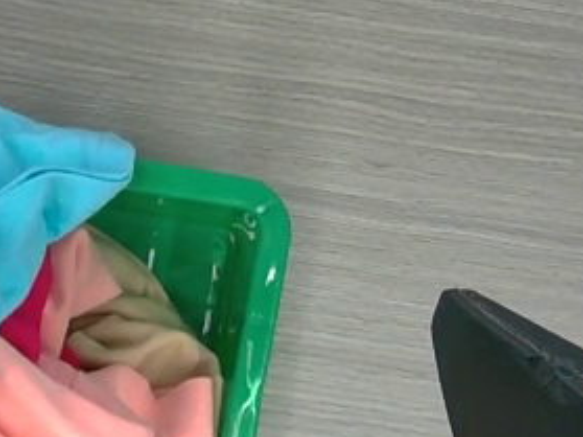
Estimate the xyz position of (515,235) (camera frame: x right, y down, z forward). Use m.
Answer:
(0.095, 0.007, 0.362)

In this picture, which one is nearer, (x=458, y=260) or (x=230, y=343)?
(x=230, y=343)

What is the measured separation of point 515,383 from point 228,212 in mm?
190

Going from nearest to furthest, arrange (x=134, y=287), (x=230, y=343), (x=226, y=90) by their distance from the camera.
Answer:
(x=230, y=343), (x=134, y=287), (x=226, y=90)

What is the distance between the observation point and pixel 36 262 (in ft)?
0.830

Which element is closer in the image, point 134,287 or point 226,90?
point 134,287

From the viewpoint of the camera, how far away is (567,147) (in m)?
0.368

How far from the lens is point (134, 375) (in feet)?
0.958

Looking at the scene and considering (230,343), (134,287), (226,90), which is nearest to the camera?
(230,343)

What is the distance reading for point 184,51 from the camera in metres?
0.351

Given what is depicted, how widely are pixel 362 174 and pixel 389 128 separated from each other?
0.077ft

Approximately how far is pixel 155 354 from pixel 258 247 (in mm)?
57

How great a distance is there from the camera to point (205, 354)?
0.304 m

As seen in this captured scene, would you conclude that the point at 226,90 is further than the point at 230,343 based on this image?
Yes

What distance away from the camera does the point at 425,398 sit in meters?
0.352

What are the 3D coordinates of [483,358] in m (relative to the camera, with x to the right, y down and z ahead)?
(0.029, 0.021, 0.128)

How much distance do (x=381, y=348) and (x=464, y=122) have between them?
0.104m

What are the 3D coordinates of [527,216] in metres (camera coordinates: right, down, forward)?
(0.101, -0.001, 0.363)

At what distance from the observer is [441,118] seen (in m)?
0.363

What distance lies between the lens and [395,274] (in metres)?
0.354

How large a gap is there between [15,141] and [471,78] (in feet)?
0.651

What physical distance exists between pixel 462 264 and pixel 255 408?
0.400 feet

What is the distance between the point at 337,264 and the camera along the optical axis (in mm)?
352
